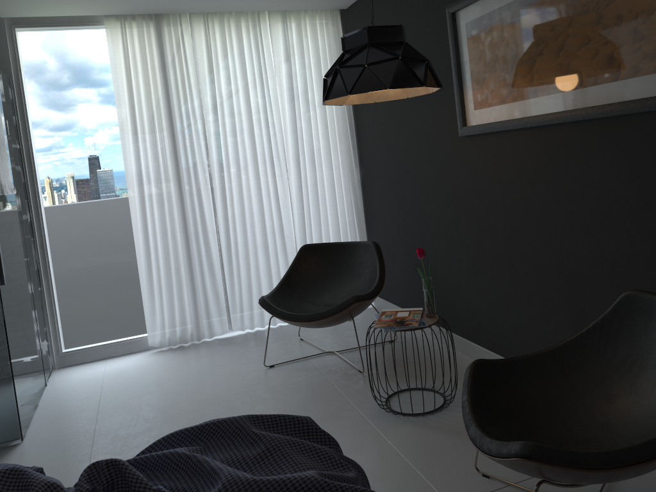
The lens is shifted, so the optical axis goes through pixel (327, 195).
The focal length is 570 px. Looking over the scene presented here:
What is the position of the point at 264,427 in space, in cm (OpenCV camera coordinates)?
(-17, 61, 149)

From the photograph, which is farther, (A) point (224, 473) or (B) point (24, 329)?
(B) point (24, 329)

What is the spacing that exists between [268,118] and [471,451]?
2867 millimetres

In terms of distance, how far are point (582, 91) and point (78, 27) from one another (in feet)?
11.4

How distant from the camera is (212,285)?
4.36m

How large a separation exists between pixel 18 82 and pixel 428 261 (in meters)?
3.12

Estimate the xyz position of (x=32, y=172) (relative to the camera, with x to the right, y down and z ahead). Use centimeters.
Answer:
(-210, -16, 402)

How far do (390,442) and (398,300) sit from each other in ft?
6.08

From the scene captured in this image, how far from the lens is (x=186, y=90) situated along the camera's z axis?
430 centimetres

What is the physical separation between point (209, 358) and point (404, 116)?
7.09 feet

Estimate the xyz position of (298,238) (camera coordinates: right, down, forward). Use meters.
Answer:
(-0.24, 0.35, 4.62)

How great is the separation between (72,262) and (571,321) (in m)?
3.39

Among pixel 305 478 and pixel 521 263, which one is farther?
pixel 521 263

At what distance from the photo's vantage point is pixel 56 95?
13.5 feet

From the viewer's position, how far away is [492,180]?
118 inches

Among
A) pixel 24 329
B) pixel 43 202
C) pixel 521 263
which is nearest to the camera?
pixel 521 263

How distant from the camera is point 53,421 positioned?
10.4 feet

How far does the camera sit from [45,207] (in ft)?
13.5

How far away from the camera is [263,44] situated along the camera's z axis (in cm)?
448

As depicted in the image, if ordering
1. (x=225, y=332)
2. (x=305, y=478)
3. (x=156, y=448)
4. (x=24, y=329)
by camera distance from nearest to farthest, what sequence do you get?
(x=305, y=478)
(x=156, y=448)
(x=24, y=329)
(x=225, y=332)

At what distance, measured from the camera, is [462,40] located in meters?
3.08

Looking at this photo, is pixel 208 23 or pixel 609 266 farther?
pixel 208 23

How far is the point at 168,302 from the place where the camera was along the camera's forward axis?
4.29m
